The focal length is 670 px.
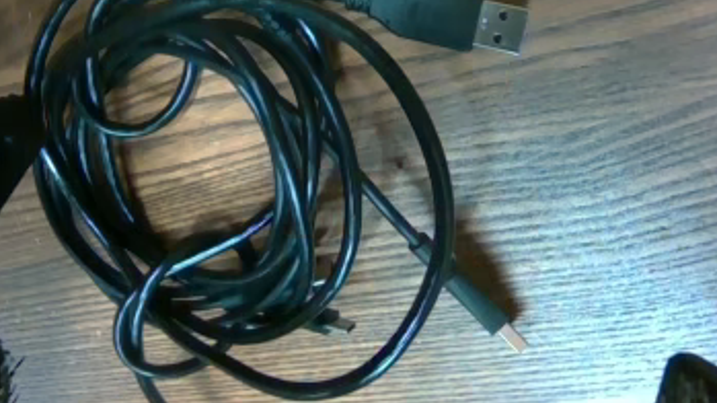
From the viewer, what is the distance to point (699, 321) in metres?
0.20

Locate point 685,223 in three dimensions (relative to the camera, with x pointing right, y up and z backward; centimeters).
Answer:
(9.0, -0.6, -18.7)

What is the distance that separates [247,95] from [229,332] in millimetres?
83

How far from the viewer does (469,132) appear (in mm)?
191

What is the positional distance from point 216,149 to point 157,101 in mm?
25

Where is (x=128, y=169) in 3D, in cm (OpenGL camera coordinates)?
(-8.0, 1.1, -23.0)

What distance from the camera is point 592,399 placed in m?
0.22

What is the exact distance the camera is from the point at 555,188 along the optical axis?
0.19 metres

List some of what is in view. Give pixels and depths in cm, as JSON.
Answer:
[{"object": "coil", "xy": [231, 165], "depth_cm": 21.8}, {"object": "USB plug", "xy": [475, 19], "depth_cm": 16.7}, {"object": "small plug", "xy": [494, 327], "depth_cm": 20.4}]

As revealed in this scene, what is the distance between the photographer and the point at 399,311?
0.746 feet

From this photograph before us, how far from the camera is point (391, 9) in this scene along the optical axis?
0.17 m

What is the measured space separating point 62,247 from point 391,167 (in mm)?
138

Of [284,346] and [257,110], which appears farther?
[284,346]

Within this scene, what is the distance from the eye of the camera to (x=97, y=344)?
0.28 meters

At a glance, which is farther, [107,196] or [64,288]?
[64,288]

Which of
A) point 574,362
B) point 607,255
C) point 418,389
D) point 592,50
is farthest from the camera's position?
point 418,389

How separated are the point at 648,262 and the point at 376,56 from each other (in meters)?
0.10

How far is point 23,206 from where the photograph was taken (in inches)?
9.94
